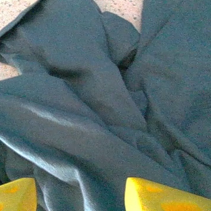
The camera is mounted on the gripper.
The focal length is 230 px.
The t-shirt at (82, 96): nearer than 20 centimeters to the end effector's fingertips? Yes.
